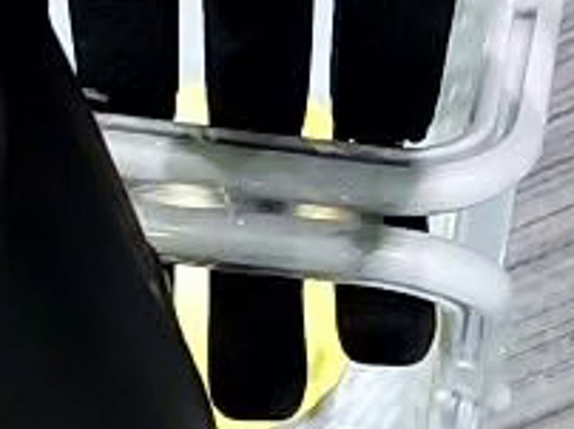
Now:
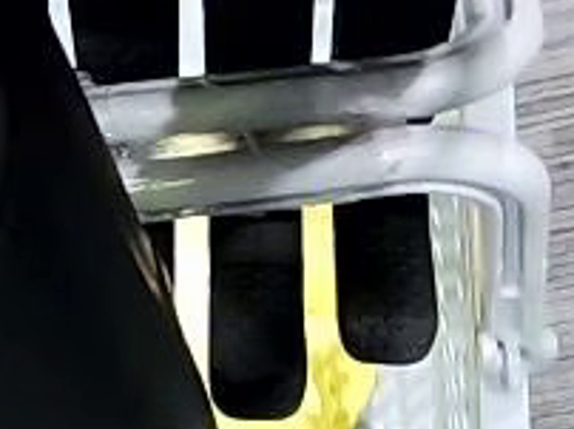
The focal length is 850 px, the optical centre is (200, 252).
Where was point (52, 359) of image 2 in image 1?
on the gripper
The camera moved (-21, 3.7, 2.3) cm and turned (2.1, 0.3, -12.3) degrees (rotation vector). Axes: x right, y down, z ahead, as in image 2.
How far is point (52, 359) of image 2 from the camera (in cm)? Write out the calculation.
In image 1: it moves with the camera, so can't triangulate
Depth ~ 6.4 cm
